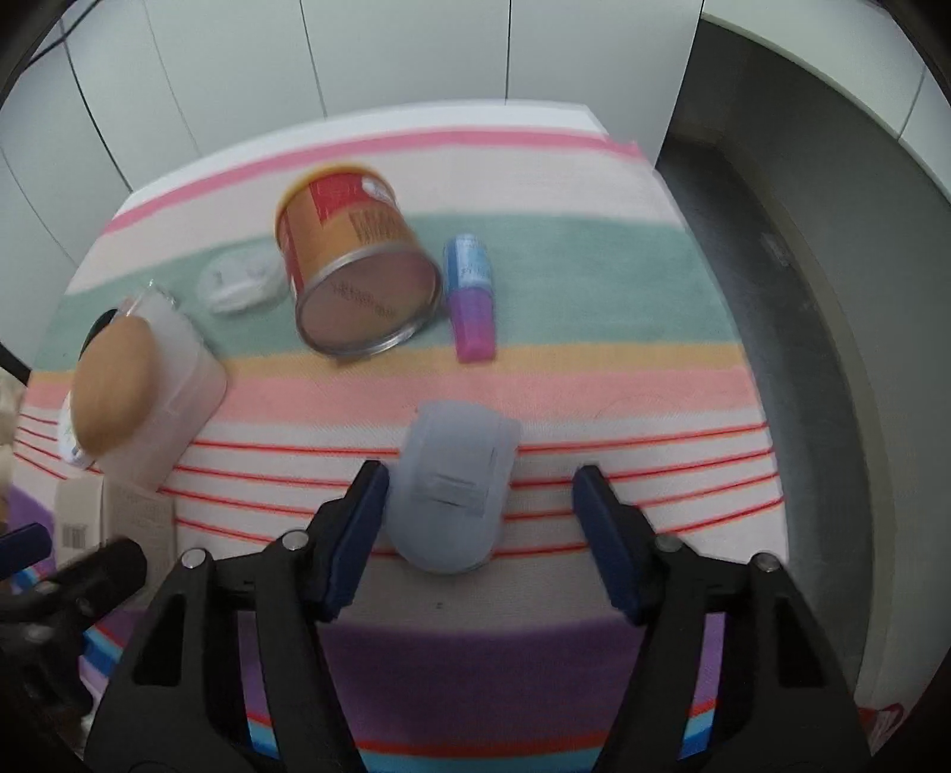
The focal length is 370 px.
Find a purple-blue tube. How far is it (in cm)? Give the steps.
Pixel: (469, 297)
Endpoints: (446, 300), (493, 296)
Apparent size = √((493 - 446)² + (300 - 296)²) = 47 px
Actual size ≈ 1.9 cm
Distance = focal length · actual size / apparent size = 370 · 1.9 / 47 = 15.0 cm
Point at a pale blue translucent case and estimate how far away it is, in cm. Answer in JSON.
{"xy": [454, 490], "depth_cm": 11.3}
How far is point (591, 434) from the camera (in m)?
0.135
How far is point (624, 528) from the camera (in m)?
0.081
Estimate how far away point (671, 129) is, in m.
1.154
